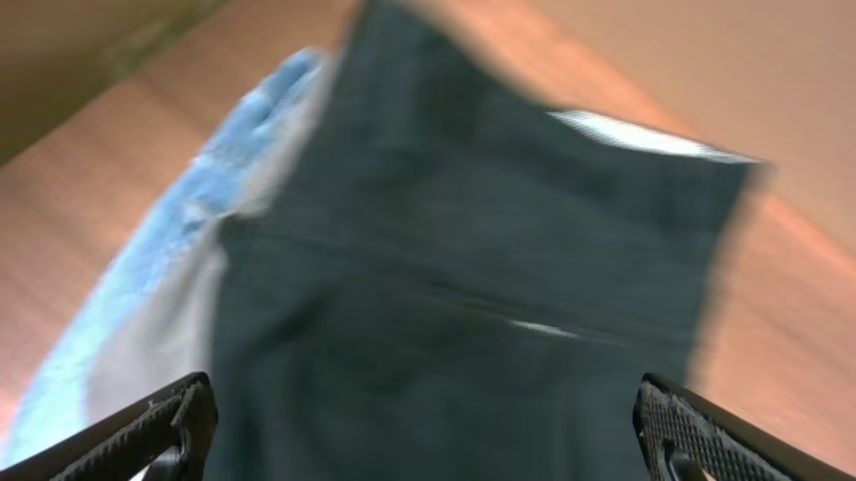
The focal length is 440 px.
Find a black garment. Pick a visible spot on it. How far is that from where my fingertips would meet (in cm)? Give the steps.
Where the fingertips would meet: at (424, 395), depth ≈ 9.5 cm
Black garment: at (464, 229), depth ≈ 32.1 cm
Ahead = object depth − fingertip depth = 32.1 − 9.5 = 22.6 cm
Right of the fingertips ≈ 2.7 cm
Down from the fingertips ≈ -4.3 cm
Total distance = √(ahead² + right² + down²) = √(22.6² + 2.7² + (-4.3)²) = 23.2 cm
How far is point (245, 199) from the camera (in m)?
0.298
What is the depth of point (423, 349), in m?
0.295
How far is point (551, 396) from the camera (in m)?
0.299
